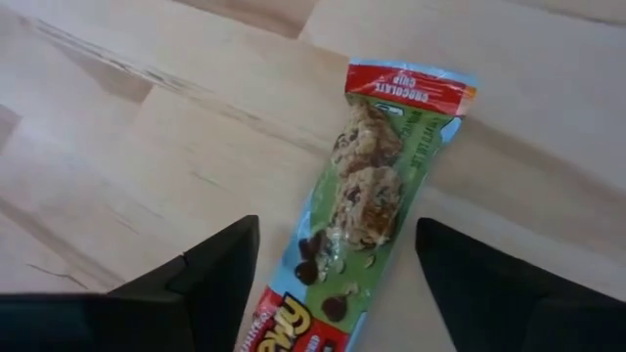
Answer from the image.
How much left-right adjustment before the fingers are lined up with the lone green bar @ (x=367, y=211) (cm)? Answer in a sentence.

The left-right offset of the lone green bar @ (x=367, y=211) with respect to the end effector is 0.6 cm right.

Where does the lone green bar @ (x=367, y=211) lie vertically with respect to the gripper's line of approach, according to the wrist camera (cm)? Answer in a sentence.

Looking through the wrist camera, the vertical separation between the gripper's forward line and the lone green bar @ (x=367, y=211) is 1.3 cm up.

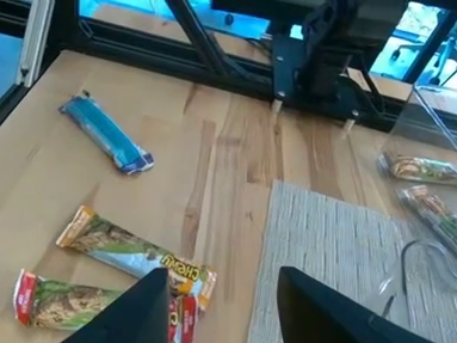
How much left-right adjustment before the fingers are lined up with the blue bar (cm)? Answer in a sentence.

The left-right offset of the blue bar with respect to the end effector is 9.7 cm left.

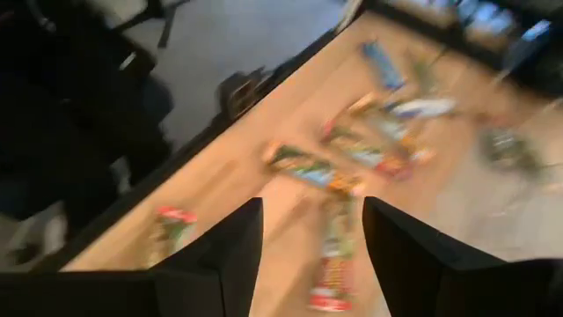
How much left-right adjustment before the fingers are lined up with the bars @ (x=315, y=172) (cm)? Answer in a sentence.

The left-right offset of the bars @ (x=315, y=172) with respect to the end effector is 2.5 cm right.

